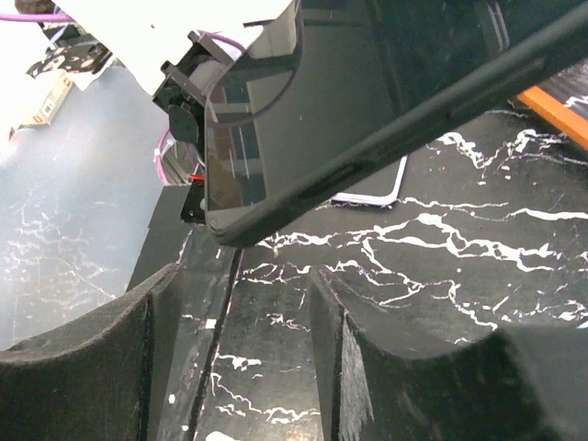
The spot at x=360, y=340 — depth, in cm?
7.6

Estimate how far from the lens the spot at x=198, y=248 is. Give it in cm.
43.8

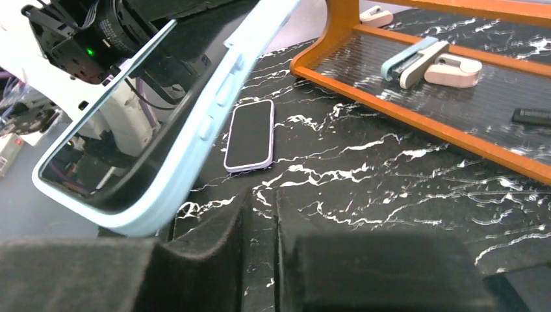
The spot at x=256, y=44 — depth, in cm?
9.1

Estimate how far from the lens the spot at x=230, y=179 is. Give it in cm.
42.6

